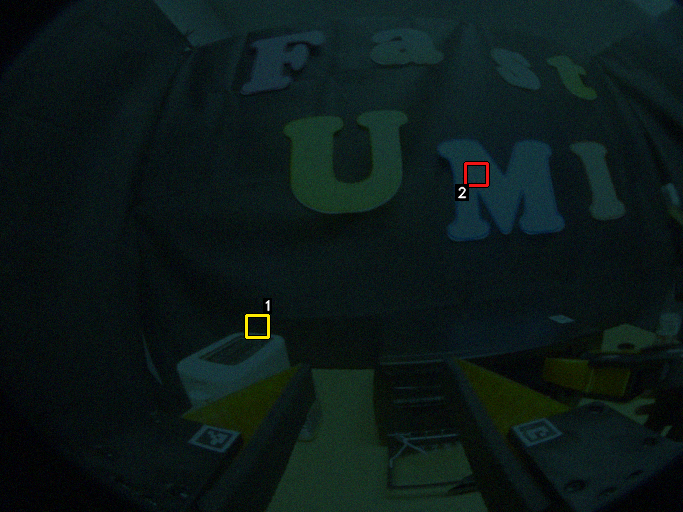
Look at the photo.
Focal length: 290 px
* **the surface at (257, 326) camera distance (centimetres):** 74.3
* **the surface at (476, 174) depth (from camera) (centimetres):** 68.7
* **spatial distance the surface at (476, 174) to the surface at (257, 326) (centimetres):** 77.6
